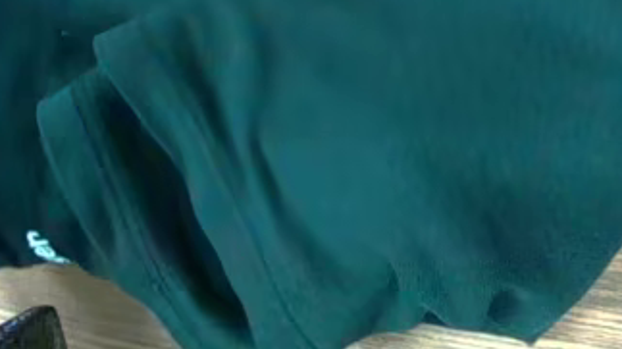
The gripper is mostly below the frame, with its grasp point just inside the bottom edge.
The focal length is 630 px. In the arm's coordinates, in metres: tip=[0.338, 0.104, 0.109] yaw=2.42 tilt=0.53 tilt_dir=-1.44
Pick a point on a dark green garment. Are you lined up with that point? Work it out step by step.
Dark green garment: pixel (253, 68)
Where the gripper would land: (518, 204)
Error right in the image ≈ -0.086 m
Error up in the image ≈ 0.039 m
Image right, in the arm's axes = (cos(yaw), sin(yaw)) = (cos(2.42), sin(2.42)) = (-0.751, 0.661)
Image up, in the arm's axes = (-sin(yaw), cos(yaw)) = (-0.661, -0.751)
Move = error right · image right + error up · image up = -0.086 · (-0.751, 0.661) + 0.039 · (-0.661, -0.751) = (0.039, -0.086) m
Target = tip + move = (0.338, 0.104) + (0.039, -0.086) = (0.377, 0.018) m
Distance to move = √(0.039² + (-0.086)²) = 0.094 m
Lined up (within 0.02 m)? 0.094 ≥ 0.02, so no
